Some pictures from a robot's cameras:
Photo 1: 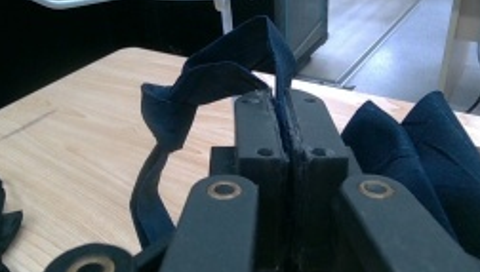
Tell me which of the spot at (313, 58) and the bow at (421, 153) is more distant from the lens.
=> the spot at (313, 58)
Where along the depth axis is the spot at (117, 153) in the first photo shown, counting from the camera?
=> I'd estimate 17.4 in.
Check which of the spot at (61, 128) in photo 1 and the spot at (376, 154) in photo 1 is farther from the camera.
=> That would be the spot at (61, 128) in photo 1.
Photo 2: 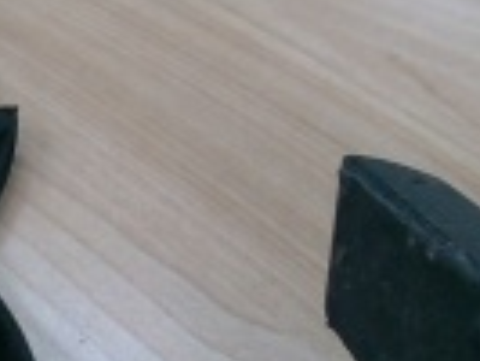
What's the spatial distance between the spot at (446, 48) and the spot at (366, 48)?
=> Straight line: 0.8 in.
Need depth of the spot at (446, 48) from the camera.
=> The spot at (446, 48) sits about 9.4 in away.
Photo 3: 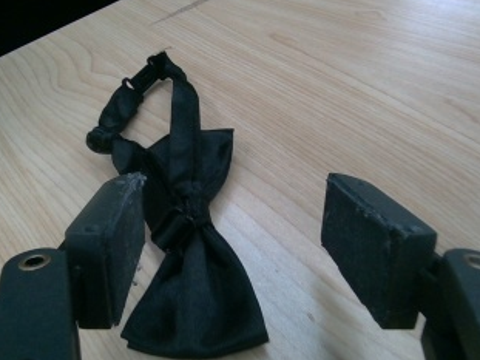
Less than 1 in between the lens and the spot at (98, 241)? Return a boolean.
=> false
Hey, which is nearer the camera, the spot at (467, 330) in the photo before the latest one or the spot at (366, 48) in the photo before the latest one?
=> the spot at (467, 330) in the photo before the latest one
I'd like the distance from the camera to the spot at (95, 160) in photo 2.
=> The spot at (95, 160) in photo 2 sits about 8.1 in away.
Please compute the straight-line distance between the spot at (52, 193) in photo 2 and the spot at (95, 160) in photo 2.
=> 0.6 in or so.
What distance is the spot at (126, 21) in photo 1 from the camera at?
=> Somewhere near 57.6 in.
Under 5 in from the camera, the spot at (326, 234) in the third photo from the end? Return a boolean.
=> true
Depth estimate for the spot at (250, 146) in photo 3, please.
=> Somewhere near 6.6 in.
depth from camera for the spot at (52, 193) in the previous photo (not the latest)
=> Roughly 7.7 in.
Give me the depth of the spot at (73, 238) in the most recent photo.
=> It's about 2.5 in away.
